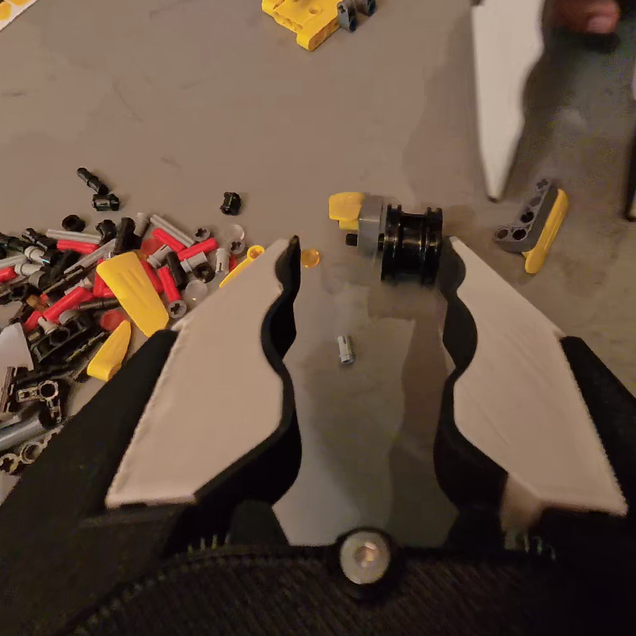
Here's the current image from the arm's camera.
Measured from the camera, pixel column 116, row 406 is 8 cm away.
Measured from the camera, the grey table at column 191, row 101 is 22 cm away.
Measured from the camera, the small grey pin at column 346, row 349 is 16 cm away.
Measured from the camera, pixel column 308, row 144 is 20 cm away.
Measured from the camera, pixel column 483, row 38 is 13 cm away.
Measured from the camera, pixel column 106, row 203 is 19 cm away.
